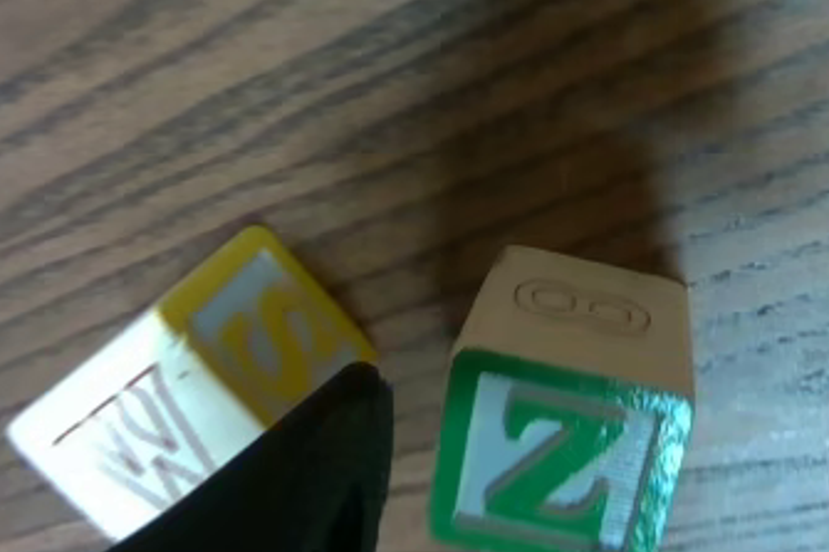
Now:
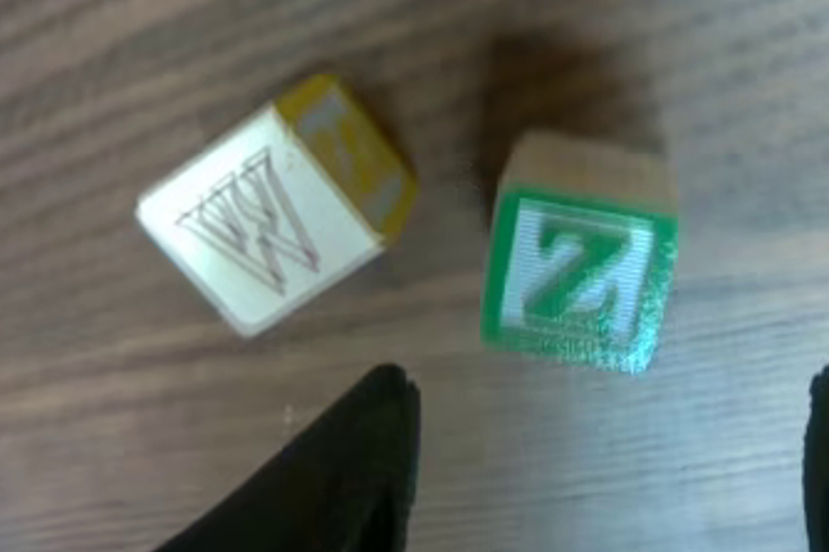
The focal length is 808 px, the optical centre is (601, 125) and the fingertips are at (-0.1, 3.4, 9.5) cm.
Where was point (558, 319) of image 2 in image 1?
[530, 517]
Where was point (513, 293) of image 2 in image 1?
[470, 486]
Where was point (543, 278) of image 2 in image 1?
[509, 464]
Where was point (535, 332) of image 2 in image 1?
[502, 532]
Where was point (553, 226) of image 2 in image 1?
[522, 403]
